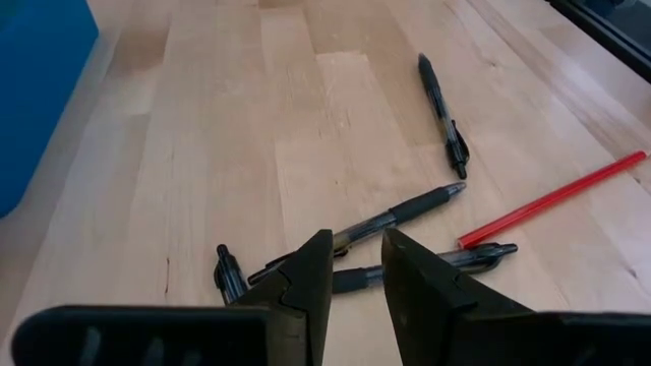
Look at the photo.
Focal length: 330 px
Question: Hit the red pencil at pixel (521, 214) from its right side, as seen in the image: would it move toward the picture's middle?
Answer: yes

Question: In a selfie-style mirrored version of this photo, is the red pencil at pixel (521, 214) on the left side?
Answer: yes

